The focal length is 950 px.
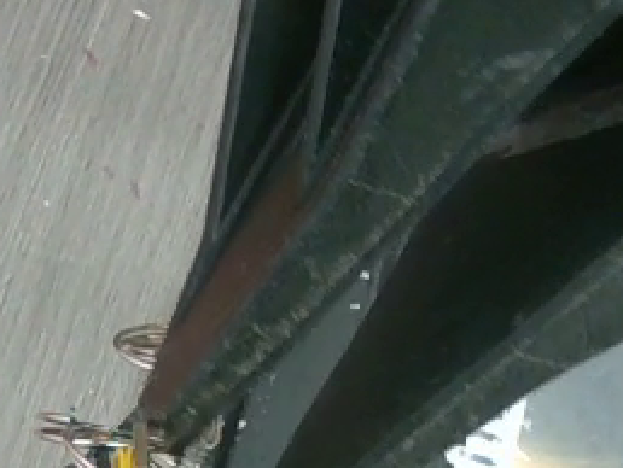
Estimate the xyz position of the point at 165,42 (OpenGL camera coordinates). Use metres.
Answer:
(-0.073, 0.094, -0.483)

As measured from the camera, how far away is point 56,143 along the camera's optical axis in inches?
17.76

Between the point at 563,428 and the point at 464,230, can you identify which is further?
the point at 563,428

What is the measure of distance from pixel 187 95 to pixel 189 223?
66 mm

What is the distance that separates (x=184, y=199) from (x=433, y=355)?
0.34 m

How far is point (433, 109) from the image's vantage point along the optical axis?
0.334 ft

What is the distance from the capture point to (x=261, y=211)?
0.406 ft

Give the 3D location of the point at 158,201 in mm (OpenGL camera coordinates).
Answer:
(-73, 15, -453)

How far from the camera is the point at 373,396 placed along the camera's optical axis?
0.419 ft

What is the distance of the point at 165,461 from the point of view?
123 mm

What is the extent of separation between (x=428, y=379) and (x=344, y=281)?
0.064 ft

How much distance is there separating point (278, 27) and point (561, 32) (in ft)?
0.18

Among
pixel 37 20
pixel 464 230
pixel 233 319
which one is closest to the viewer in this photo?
pixel 233 319

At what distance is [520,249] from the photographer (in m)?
0.12

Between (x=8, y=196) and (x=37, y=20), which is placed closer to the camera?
(x=8, y=196)

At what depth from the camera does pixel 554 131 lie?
137 millimetres

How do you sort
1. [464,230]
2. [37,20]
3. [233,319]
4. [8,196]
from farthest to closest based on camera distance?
[37,20]
[8,196]
[464,230]
[233,319]

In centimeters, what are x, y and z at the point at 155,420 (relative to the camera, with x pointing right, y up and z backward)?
(-2.0, -2.4, -11.8)

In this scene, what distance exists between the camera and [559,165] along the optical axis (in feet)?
0.43

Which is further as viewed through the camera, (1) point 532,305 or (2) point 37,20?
(2) point 37,20

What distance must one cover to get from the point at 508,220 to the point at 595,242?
1.9 centimetres

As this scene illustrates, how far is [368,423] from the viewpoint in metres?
0.12
